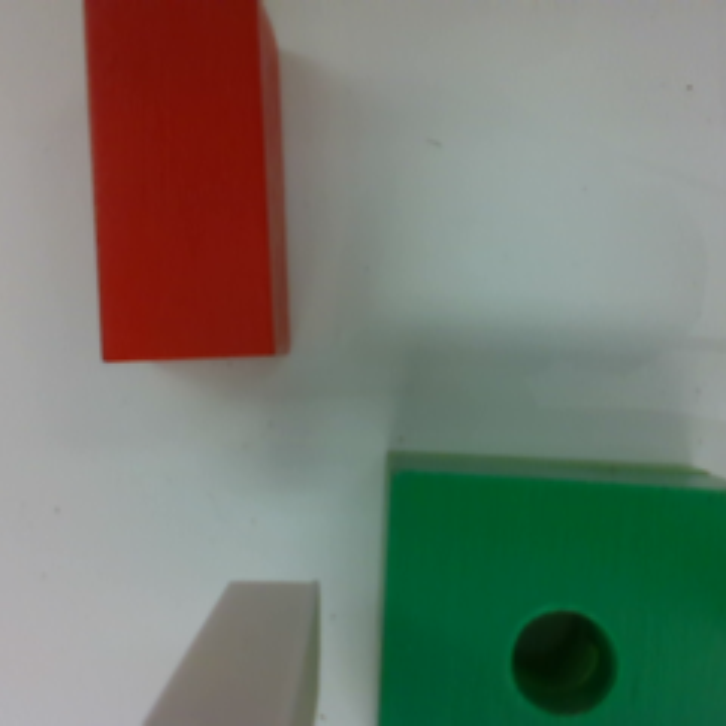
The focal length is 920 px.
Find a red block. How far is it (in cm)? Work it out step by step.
Pixel: (189, 173)
Opposite edges: (94, 182), (281, 175)
Size in pixels = sqrt((281 - 94)**2 + (182 - 175)**2) = 187 px
Physical size ~ 3.2 cm
Distance from the camera = focal length * physical size / size in pixels = 920 * 3.2 / 187 = 15.7 cm
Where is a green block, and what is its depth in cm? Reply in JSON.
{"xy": [567, 597], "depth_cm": 15.4}
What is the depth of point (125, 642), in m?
0.182
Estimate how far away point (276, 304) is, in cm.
15.9
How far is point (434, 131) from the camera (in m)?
0.178
